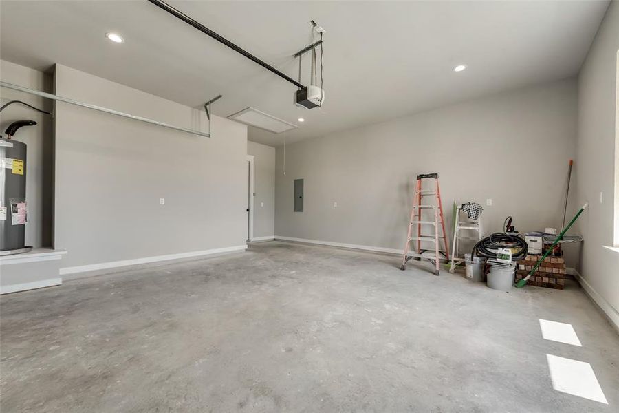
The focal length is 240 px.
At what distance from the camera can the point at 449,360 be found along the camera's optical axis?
1.73 metres

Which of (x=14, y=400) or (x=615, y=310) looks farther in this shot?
(x=615, y=310)

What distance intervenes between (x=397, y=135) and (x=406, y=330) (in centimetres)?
453

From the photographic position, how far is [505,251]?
325 cm

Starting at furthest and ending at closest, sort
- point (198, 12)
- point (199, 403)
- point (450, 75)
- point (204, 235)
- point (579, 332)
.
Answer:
point (204, 235), point (450, 75), point (198, 12), point (579, 332), point (199, 403)

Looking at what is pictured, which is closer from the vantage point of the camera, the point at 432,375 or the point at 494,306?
the point at 432,375

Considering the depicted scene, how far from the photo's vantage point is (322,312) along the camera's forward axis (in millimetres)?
2504

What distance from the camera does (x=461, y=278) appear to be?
3.79m

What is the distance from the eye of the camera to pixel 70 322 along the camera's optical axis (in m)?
2.29

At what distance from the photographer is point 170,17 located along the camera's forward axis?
2635mm

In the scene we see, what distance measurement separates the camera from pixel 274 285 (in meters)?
3.42

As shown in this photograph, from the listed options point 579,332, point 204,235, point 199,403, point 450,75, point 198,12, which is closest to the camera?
point 199,403

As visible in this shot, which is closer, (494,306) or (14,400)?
(14,400)

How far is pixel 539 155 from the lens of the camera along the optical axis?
3.99m

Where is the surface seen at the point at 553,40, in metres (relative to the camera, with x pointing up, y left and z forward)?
(2.05, -3.02, 2.96)

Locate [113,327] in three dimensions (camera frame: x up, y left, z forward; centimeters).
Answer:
(-111, 181, 220)

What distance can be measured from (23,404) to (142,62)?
391 centimetres

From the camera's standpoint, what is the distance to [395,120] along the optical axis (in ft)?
18.3

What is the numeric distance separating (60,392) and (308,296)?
2.14 m

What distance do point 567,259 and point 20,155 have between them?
801 centimetres

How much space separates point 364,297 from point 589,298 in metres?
2.72

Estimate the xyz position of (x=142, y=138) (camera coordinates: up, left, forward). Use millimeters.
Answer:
(1235, 3010, 4309)

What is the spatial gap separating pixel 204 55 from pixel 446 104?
4.46 metres
